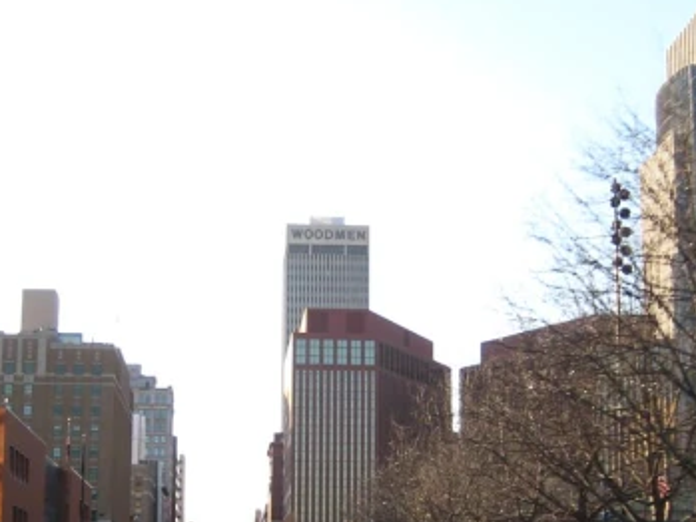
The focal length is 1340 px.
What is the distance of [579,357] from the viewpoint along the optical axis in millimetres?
26380

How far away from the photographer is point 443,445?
180 feet

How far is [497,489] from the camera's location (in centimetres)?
4358

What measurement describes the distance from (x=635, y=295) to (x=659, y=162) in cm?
262

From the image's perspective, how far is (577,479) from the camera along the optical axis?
115ft

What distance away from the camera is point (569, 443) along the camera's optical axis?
34045 millimetres

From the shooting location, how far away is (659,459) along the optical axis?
3231cm

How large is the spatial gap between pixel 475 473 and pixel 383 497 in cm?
2555

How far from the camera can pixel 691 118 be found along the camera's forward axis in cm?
2483

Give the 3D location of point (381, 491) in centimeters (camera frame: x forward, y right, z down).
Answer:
(7140, 182, 1236)

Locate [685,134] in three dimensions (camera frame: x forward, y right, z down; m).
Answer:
(25.03, 6.20, -2.32)

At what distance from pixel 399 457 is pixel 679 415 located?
36.5 meters

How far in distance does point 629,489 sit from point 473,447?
5.32 metres

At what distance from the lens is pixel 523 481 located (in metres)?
39.9

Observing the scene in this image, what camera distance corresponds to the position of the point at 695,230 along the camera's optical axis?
24.3m

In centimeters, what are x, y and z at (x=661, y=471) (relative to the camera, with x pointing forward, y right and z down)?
(3376, 788, 531)

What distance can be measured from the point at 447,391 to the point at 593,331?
102 ft
